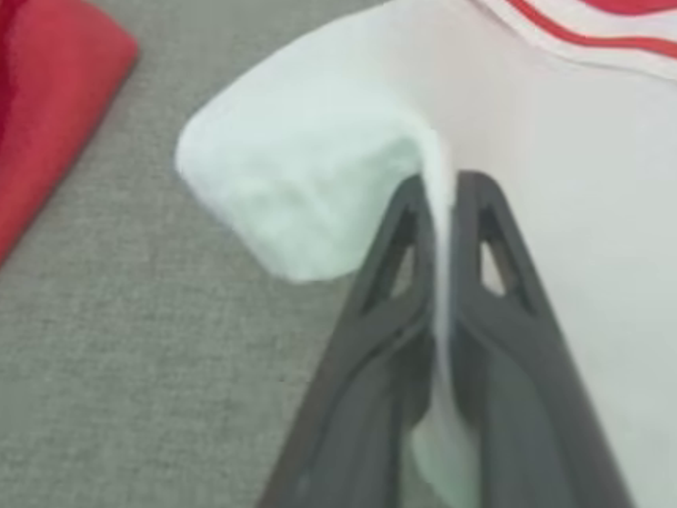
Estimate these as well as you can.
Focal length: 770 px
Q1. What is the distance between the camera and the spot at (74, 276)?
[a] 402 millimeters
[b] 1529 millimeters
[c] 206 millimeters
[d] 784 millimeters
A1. c

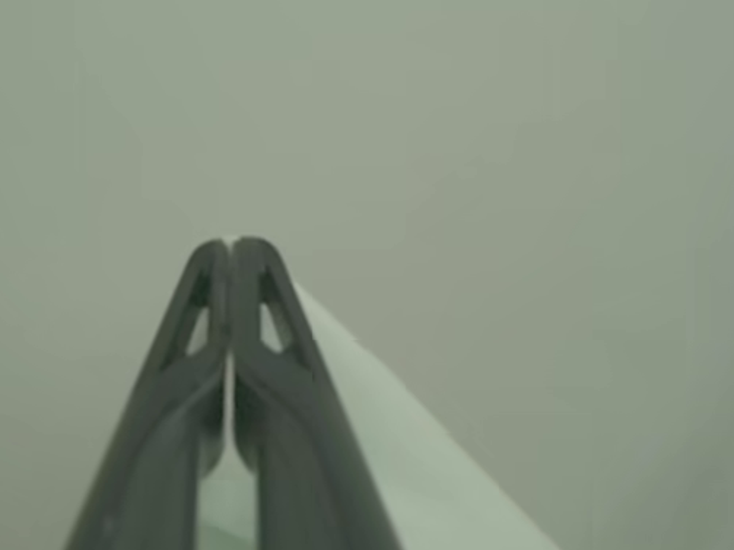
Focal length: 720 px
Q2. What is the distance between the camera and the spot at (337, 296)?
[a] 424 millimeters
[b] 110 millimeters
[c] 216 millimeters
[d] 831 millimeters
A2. a

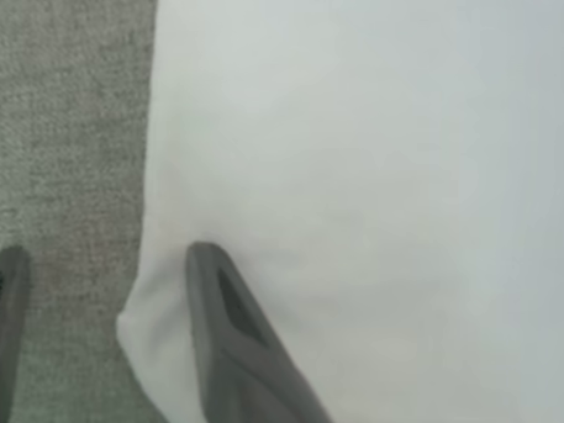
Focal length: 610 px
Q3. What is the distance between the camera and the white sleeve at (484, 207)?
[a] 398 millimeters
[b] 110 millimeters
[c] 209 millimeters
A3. b

